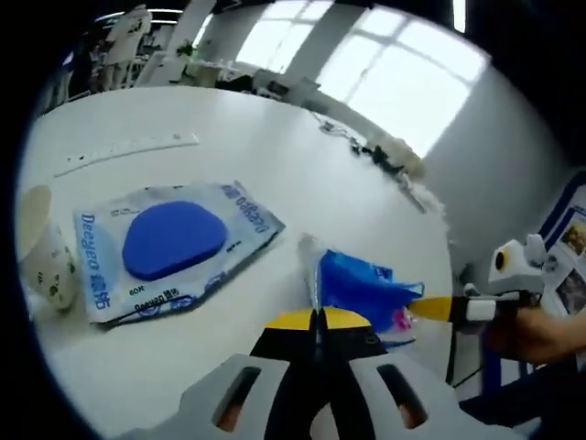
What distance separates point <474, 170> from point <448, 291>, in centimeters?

191.1cm

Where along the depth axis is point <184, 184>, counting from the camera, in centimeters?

21.1cm

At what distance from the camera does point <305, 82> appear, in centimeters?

165.0cm

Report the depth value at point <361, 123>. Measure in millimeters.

2033mm

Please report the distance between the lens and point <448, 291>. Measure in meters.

0.362m

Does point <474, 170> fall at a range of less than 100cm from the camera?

Nope

